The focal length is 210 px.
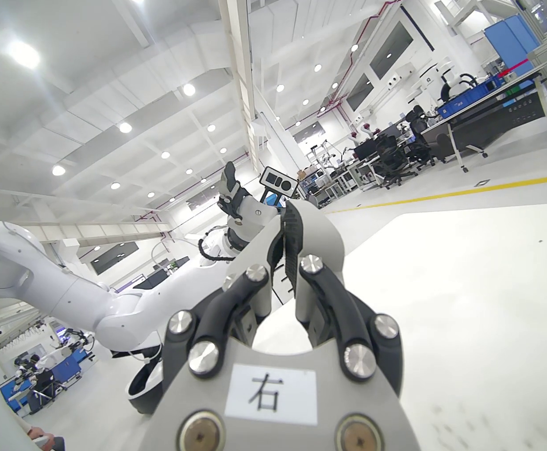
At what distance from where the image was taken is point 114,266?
5.876 meters

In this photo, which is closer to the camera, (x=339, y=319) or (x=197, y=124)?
(x=339, y=319)

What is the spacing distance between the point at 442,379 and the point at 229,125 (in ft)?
19.182

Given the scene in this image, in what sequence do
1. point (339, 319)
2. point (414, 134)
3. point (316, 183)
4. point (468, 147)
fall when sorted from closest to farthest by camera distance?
1. point (339, 319)
2. point (468, 147)
3. point (414, 134)
4. point (316, 183)

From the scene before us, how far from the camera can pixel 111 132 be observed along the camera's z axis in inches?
134.26

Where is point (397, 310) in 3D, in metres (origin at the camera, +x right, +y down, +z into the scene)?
(0.201, 0.136, 0.343)

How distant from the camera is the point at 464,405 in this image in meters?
0.179

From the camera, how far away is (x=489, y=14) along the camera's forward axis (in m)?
3.238

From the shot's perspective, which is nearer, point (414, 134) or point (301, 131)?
point (414, 134)

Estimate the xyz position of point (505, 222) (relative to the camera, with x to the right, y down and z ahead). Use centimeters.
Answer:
(40.2, -0.4, 34.1)

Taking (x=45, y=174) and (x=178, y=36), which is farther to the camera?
(x=45, y=174)

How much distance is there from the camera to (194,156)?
561.5cm

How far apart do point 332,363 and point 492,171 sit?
316.0 centimetres

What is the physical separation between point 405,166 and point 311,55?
3.168 m

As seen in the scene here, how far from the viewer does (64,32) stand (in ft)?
6.241

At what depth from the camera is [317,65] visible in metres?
4.856

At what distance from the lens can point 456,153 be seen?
8.595 feet

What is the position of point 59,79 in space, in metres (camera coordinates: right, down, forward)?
(-2.663, -1.799, 2.267)

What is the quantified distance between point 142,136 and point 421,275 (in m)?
4.807

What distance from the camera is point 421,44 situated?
3927 millimetres

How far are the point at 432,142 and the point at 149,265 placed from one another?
7.294 metres

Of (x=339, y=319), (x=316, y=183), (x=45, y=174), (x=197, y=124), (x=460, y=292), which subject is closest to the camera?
(x=339, y=319)

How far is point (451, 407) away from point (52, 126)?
4.332 meters
